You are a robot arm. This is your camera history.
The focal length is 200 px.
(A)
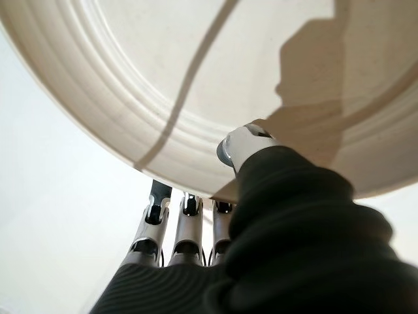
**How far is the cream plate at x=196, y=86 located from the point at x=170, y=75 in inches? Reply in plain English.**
The vector from the cream plate at x=196, y=86 to the point at x=170, y=75 has a length of 0.6 inches.

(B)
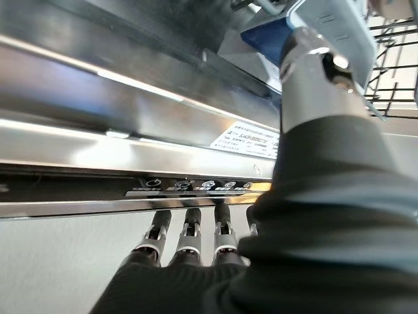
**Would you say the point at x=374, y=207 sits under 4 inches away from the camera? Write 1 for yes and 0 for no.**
1

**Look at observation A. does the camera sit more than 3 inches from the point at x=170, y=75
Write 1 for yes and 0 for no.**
1

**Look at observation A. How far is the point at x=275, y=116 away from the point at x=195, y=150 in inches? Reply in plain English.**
In the real scene, the point at x=275, y=116 and the point at x=195, y=150 are separated by 2.0 inches, point to point.

